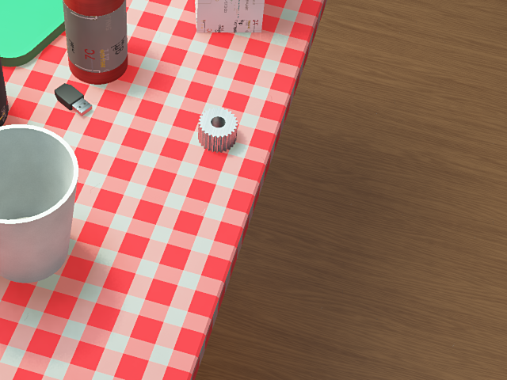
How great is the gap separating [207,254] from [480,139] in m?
0.984

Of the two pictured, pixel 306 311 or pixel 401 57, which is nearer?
pixel 306 311

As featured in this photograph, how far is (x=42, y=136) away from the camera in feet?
2.567

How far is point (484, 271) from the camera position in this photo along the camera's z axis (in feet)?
5.206

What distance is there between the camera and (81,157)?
88.7 cm

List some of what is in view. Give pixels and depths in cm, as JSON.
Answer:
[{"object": "gear", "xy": [217, 130], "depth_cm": 88.8}]

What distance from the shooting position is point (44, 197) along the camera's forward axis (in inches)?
32.55

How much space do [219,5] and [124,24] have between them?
3.68 inches

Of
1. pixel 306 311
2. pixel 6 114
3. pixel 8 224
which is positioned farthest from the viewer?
pixel 306 311

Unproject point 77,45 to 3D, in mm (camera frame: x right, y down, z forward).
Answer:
(-144, -118, 902)

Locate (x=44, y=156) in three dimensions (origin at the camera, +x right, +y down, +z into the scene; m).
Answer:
(-0.150, -0.024, 0.795)

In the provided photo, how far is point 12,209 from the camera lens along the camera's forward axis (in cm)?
83.4

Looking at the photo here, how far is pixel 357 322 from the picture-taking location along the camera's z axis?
1522 millimetres

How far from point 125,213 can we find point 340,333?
710mm

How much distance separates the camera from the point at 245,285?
1546 mm

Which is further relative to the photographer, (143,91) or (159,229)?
(143,91)

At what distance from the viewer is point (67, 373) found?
774 millimetres

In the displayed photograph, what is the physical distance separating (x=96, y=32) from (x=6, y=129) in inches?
5.63
